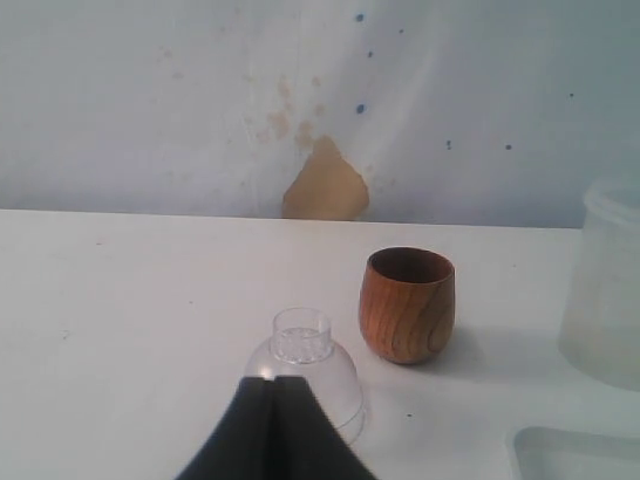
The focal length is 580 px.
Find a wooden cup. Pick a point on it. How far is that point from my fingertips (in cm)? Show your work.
Where the fingertips would meet: pixel (271, 408), depth: about 12.0 cm
Wooden cup: pixel (407, 304), depth: about 43.6 cm
Forward = object depth - fingertip depth = 43.6 - 12.0 = 31.6 cm
Right of the fingertips: about 10.7 cm
Down from the fingertips: about 0.6 cm
Straight-line distance = sqrt(forward^2 + right^2 + down^2) = sqrt(31.6^2 + 10.7^2 + 0.6^2) = 33.4 cm
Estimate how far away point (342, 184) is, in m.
0.790
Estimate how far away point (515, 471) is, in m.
0.354
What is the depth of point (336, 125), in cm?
75.9
